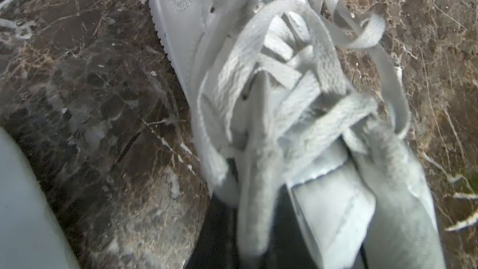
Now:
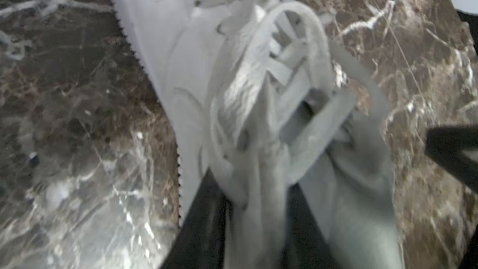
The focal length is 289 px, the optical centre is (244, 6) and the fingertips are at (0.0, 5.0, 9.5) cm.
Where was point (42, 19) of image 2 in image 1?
[38, 0]
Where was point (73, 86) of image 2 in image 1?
[81, 48]
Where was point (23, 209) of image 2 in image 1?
[69, 154]
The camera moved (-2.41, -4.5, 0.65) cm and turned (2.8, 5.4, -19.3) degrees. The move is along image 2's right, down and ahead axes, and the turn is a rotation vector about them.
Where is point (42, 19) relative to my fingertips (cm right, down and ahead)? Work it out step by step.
Match in image 1: (38, 0)
Lens distortion: small
Without the rotation = (38, 0) rotated by (-2.8, -5.4, 19.3) degrees = (8, -63)
Disparity in y = -63 - 19 = -82 px
Pixels from centre = -63 - 6 = -69 px
Depth = (focal length × move down - pixels from centre × move ahead) / disparity = (289 × (-4.5) - (-69) × 0.65) / (-82) = (-1300.5 - (-44.85)) / (-82) = -1255.65 / (-82) = 15.3 cm
Right of the camera = (x - centre x) × depth / focal length = (42 - 244) × 15.3 / 289 = -10.7 cm
Down from the camera = (y - centre y) × depth / focal length = (19 - 6) × 15.3 / 289 = 0.7 cm
Offset = (right, down, depth) - fingertips = (-10.7, 0.7, 15.3) - (0.0, 5.0, 9.5) = (-10.7, -4.3, 5.8) cm
If I closed now, would that point be between the fingertips? no
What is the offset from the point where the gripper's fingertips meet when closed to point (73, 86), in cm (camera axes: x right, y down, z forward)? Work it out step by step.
Match in image 1: (81, 48)
Lens distortion: small
Without the rotation = (81, 48) rotated by (-2.8, -5.4, 19.3) degrees = (35, 0)
Disparity in y = 0 - 86 = -86 px
Pixels from centre = 0 - 6 = -6 px
Depth = (focal length × move down - pixels from centre × move ahead) / disparity = (289 × (-4.5) - (-6) × 0.65) / (-86) = (-1300.5 - (-3.9)) / (-86) = -1296.6 / (-86) = 15.1 cm
Right of the camera ≈ -8.9 cm
Down from the camera ≈ 3.9 cm
Offset = (right, down, depth) - fingertips = (-8.9, 3.9, 15.1) - (0.0, 5.0, 9.5) = (-8.9, -1.1, 5.6) cm
If I closed now, would that point be between the fingertips? no
